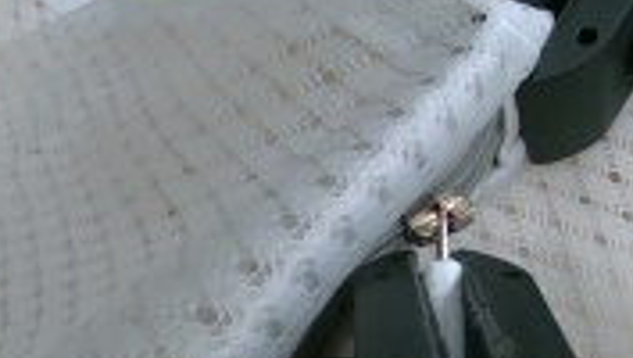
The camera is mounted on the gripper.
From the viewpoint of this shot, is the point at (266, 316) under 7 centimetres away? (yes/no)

No.

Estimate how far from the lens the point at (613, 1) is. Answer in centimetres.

From where the picture was taken, the point at (613, 1) is about 11.1 centimetres away.

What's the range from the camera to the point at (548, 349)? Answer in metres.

From the lens, the point at (548, 349) is about 0.077 metres away.

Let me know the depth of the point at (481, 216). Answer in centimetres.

The camera is separated from the point at (481, 216) by 13.1 centimetres.

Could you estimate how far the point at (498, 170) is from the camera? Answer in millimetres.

The depth of the point at (498, 170) is 123 millimetres.

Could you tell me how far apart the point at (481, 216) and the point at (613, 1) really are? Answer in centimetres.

The point at (481, 216) and the point at (613, 1) are 4.0 centimetres apart.

